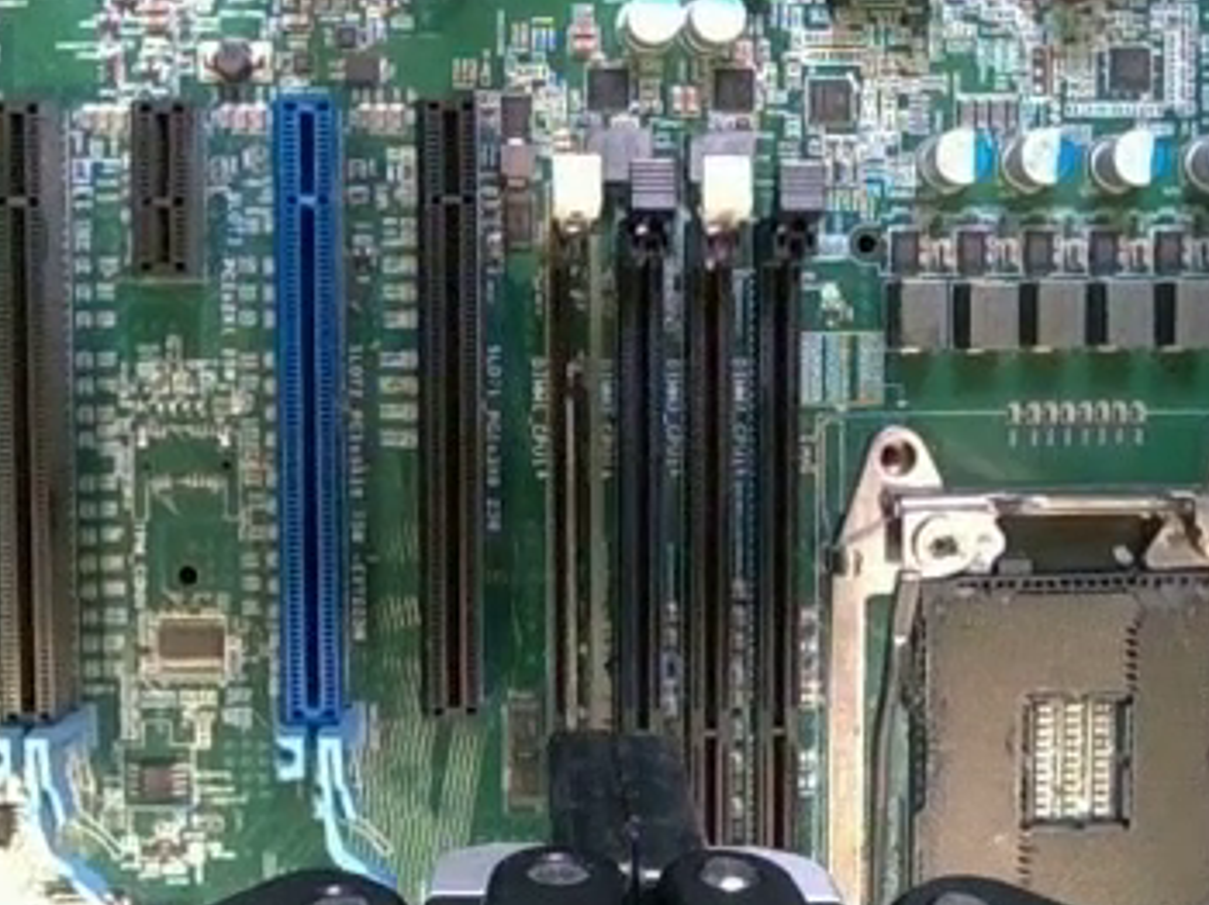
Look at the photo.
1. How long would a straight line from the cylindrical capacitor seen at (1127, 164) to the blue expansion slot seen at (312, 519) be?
13.2 cm
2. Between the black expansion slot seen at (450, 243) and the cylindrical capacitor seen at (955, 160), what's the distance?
7.6 cm
